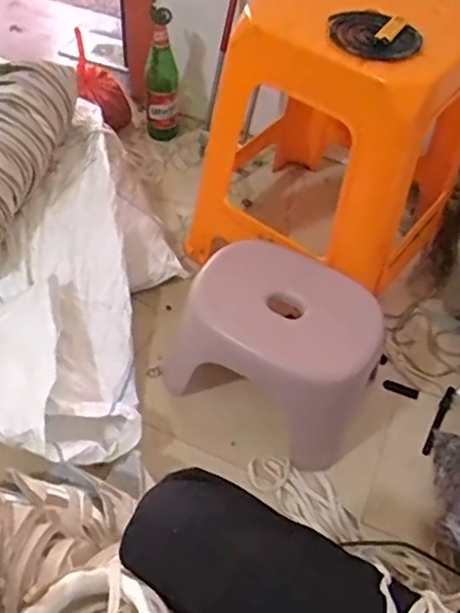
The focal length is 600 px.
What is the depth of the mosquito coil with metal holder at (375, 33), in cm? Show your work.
Opposite edges: (327, 31), (423, 40)
True span ≈ 12.5 cm
Span in the image = √((423 - 327)² + (40 - 31)²) = 96 px
Depth = focal length · true span / span in the image = 600 · 12.5 / 96 = 78.1 cm
